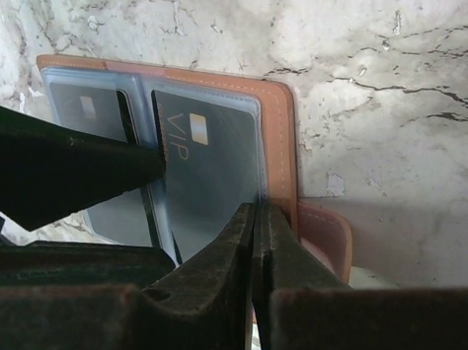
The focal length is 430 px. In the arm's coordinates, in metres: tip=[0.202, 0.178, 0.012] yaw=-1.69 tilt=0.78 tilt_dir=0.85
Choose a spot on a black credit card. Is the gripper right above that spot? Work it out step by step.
Black credit card: at (206, 130)
Going straight down, the gripper lands at: (273, 202)
Gap right in the picture ≈ -0.029 m
Gap up in the picture ≈ 0.022 m
Picture right, in the arm's axes = (cos(yaw), sin(yaw)) = (cos(-1.69), sin(-1.69)) = (-0.119, -0.993)
Picture up, in the arm's axes = (-sin(yaw), cos(yaw)) = (0.993, -0.119)
Move = gap right × picture right + gap up × picture up = -0.029 × (-0.119, -0.993) + 0.022 × (0.993, -0.119) = (0.025, 0.026) m
New position = tip + move = (0.202, 0.178) + (0.025, 0.026) = (0.227, 0.204) m
Length of the move = √(0.025² + 0.026²) = 0.036 m
Lined up (within 0.02 m)? 0.036 ≥ 0.02, so no
